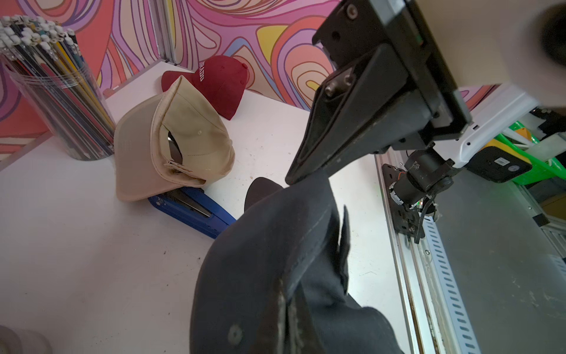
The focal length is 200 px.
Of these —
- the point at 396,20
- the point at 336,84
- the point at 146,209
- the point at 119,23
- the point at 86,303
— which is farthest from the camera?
the point at 119,23

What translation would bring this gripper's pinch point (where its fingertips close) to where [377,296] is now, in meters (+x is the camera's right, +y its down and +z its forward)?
(0.162, 0.148, 0.248)

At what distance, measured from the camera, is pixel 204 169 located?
1.296 ft

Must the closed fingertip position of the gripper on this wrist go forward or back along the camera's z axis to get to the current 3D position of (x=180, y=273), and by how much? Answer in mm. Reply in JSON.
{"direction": "forward", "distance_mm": 200}

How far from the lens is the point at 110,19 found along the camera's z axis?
1.534ft

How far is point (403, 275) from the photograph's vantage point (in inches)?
14.80

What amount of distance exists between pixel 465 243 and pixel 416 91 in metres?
0.533

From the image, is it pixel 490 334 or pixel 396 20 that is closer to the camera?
pixel 396 20

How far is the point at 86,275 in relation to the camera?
0.269 meters

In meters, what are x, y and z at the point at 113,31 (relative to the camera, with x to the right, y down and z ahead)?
(-0.416, -0.324, 0.481)

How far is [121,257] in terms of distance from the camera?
29.0 cm

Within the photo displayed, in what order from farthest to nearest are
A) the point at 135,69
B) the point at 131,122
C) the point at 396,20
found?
the point at 135,69 → the point at 131,122 → the point at 396,20

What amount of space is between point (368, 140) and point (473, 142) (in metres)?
0.373

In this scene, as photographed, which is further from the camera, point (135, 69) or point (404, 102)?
point (135, 69)

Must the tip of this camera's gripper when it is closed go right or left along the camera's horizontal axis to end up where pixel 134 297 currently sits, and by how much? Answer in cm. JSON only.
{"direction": "left", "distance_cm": 20.2}

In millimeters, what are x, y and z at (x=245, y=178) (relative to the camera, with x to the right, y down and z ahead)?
(-82, 8, 427)

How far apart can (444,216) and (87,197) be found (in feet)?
2.464

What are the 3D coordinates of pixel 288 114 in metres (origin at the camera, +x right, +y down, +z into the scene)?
(0.014, -0.171, 0.609)

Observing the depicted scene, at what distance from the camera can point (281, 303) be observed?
0.074 meters

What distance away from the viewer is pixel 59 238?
28.8 centimetres

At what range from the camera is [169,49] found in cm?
64.8

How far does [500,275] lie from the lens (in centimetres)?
42.9

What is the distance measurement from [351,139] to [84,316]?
1.197ft

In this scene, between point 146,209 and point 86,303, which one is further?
point 146,209

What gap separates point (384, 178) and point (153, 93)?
644 millimetres

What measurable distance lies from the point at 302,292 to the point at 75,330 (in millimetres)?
327

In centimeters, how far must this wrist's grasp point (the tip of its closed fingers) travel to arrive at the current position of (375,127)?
9.1
